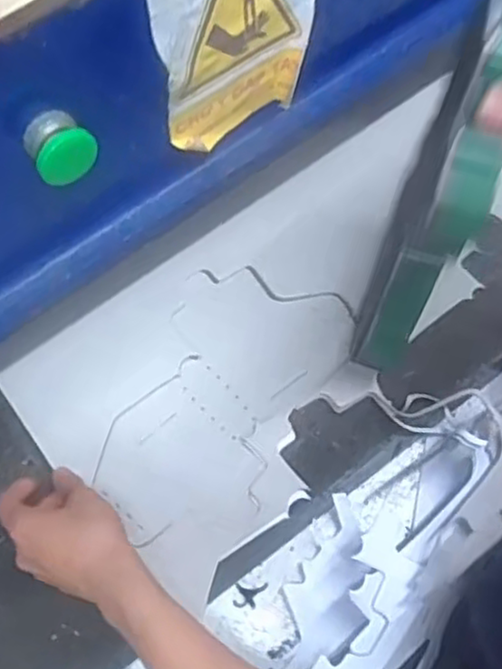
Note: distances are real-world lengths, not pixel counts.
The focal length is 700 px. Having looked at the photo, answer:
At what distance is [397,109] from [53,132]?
0.411 metres

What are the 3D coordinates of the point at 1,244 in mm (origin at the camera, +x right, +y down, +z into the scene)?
(-178, -62, 506)

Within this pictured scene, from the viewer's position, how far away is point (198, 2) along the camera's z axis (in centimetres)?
43.8

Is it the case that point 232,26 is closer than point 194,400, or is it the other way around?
point 232,26

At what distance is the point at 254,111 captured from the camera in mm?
558

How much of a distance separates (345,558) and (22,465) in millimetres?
295

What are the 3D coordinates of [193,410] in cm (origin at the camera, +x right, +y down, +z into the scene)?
(-5.1, 7.0, 62.6)

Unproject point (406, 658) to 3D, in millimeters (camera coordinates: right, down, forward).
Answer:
(126, 264, 550)

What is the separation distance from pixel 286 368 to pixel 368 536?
168 mm

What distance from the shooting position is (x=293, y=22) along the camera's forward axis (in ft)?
1.659

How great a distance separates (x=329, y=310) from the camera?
0.661 meters

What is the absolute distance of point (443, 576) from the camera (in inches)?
21.97

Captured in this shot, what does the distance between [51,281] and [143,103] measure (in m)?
0.151

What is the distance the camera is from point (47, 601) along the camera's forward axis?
0.567 metres

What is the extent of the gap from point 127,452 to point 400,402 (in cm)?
24.6

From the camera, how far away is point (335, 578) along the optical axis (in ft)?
1.953

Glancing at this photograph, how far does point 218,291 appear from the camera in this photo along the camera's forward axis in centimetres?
66.8

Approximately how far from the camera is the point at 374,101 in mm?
664

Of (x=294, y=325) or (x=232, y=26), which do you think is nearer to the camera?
(x=232, y=26)

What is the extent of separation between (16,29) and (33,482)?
1.182 ft
